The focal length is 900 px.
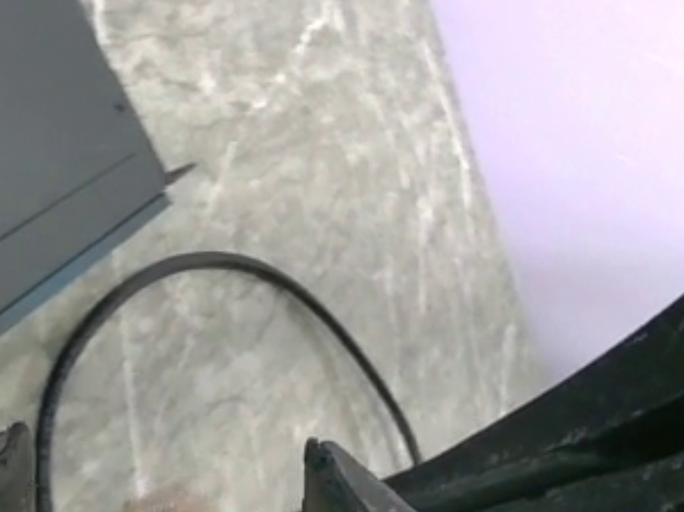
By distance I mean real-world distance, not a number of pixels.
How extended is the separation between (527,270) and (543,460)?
2.026 ft

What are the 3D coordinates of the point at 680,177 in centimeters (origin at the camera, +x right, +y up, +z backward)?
(24.1, 5.5, -70.0)

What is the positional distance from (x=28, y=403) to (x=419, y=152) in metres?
0.399

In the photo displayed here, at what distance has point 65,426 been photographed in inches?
11.16

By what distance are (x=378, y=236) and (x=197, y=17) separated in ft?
0.577

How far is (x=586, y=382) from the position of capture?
0.513 feet

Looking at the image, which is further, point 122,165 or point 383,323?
point 383,323

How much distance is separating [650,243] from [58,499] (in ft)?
1.819

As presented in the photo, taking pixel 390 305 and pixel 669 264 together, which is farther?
pixel 669 264

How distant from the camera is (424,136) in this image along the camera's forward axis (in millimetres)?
640

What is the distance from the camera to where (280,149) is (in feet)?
1.502

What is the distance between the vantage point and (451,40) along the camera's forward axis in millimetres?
742

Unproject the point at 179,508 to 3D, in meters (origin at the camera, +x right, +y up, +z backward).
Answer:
(-0.027, -0.043, -0.147)

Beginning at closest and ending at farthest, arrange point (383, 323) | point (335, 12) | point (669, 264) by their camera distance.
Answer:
point (383, 323), point (335, 12), point (669, 264)

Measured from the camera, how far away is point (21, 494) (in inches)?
5.26

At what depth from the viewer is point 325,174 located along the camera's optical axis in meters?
0.495

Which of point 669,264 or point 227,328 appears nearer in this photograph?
point 227,328

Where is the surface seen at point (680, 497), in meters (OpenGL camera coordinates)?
(0.049, -0.036, -0.136)

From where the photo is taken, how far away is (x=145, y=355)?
1.076 ft

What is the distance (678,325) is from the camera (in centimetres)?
15.2

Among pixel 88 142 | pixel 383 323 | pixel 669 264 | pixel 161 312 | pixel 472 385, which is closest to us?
pixel 88 142

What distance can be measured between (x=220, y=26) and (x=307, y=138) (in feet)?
0.263

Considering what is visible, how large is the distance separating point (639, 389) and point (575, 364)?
0.626m
